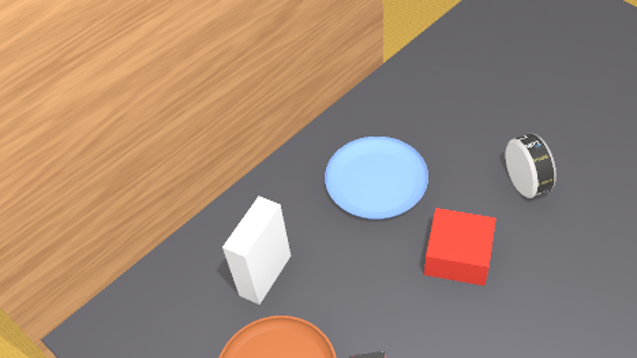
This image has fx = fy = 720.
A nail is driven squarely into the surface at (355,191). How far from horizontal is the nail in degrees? 90 degrees.
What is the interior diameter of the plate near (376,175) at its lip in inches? 6 inches.
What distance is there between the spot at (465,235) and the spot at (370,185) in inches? 7 inches.
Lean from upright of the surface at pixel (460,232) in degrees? 90 degrees.
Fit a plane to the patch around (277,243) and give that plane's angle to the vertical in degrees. 0 degrees.
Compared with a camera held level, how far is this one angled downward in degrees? 52 degrees.
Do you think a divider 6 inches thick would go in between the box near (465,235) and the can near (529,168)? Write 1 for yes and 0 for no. 0
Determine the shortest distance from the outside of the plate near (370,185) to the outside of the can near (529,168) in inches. 4 inches.
